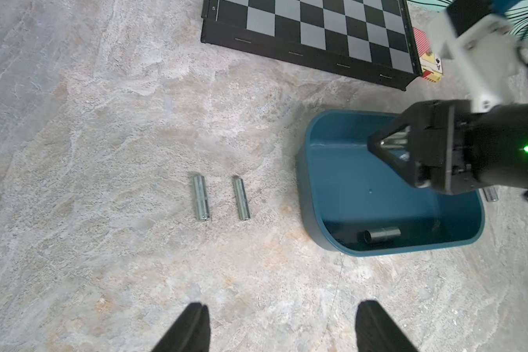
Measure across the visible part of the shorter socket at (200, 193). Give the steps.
Physical size ~ 4.8 cm
Endpoints: (199, 174), (203, 220)
Size in pixels = sqrt((203 - 199)**2 + (220 - 174)**2) = 46 px
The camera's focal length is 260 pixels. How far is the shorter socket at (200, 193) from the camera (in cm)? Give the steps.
Depth = focal length * physical size / size in pixels = 260 * 4.8 / 46 = 27.1 cm
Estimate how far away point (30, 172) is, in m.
0.261
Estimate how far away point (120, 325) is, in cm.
24.3
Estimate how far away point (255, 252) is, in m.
0.301
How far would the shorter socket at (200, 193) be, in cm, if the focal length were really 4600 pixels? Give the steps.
Depth = focal length * physical size / size in pixels = 4600 * 4.8 / 46 = 480.0 cm
